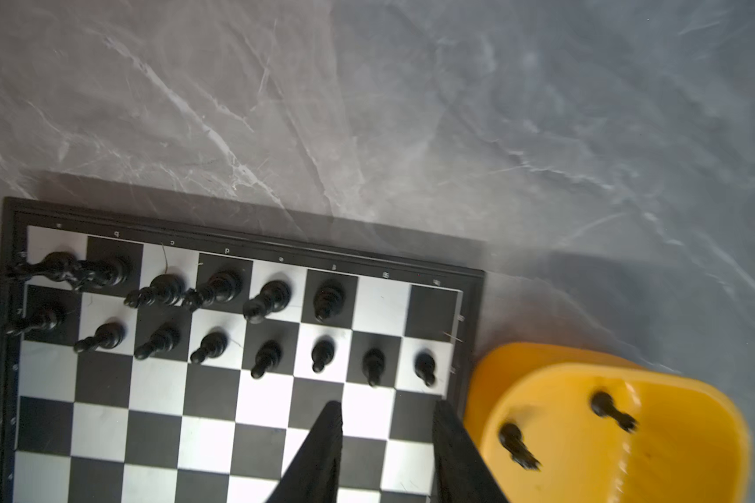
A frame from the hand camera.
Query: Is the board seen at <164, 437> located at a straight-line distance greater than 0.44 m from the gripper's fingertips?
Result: No.
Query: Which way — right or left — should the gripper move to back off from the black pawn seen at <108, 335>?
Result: right
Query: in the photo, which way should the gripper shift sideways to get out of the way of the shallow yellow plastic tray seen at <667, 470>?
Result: left
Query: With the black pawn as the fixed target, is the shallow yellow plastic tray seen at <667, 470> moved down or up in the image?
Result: up
